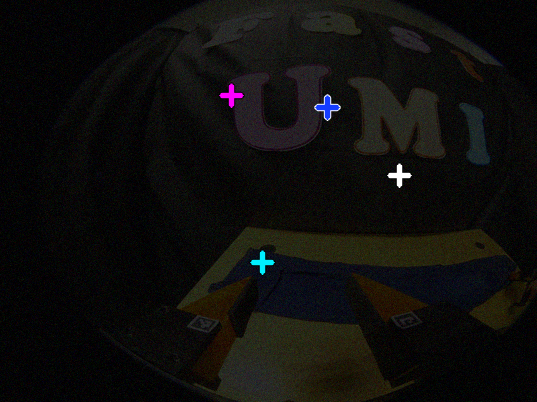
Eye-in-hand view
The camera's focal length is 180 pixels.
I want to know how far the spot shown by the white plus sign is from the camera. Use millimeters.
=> 440 mm
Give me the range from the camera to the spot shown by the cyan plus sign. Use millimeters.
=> 528 mm
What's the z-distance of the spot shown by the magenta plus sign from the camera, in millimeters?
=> 498 mm
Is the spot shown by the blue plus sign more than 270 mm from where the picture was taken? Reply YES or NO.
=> YES
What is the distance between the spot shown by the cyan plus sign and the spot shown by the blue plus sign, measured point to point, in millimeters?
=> 569 mm
